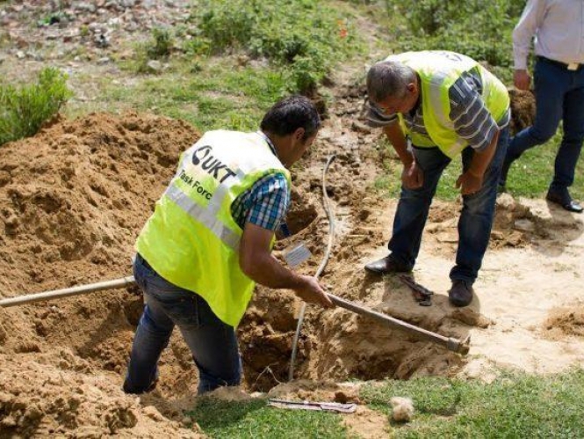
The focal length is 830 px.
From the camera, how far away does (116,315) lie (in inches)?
235

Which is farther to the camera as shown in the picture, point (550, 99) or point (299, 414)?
point (550, 99)

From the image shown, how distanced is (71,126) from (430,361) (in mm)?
3990

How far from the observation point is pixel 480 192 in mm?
5513

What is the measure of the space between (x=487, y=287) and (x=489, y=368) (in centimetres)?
121

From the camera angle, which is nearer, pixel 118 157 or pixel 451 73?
pixel 451 73

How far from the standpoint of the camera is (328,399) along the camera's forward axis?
14.9 ft

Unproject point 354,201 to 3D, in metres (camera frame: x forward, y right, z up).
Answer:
(7.38, 0.55, 0.16)

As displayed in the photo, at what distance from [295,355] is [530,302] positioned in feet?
5.71

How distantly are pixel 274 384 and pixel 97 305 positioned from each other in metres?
1.40

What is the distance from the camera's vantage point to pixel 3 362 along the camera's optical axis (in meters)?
4.42

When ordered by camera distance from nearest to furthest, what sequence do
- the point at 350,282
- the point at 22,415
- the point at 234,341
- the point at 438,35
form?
the point at 22,415
the point at 234,341
the point at 350,282
the point at 438,35

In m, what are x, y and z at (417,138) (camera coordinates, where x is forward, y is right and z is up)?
(5.46, 0.83, 0.53)

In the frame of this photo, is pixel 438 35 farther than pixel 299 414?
Yes

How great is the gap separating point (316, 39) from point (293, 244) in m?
3.87

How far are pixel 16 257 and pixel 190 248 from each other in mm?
2242

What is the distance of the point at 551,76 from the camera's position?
6.83 m

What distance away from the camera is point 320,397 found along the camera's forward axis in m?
4.56

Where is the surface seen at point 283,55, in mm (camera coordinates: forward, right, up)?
(9815, -104, 1930)

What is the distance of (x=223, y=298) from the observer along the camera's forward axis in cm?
417

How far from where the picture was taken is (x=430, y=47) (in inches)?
406

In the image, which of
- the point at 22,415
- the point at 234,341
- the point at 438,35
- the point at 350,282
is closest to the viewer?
the point at 22,415

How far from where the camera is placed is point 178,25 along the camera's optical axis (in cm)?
1088
